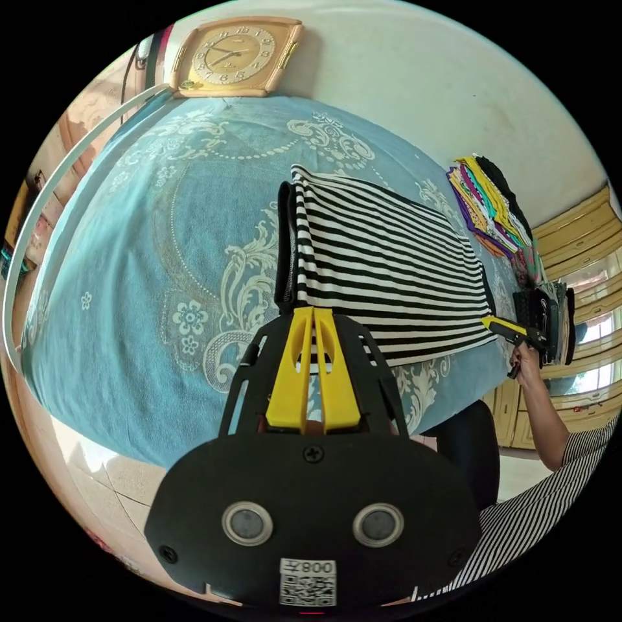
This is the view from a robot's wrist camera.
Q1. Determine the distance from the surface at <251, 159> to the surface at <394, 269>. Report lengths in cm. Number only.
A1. 38.1

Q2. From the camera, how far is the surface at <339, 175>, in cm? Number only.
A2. 34.2

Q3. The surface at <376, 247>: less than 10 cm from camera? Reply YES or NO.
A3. NO.

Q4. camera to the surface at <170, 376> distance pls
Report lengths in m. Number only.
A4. 0.181

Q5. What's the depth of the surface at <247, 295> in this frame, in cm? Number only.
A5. 23.9

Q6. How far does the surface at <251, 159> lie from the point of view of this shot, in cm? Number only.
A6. 28.6

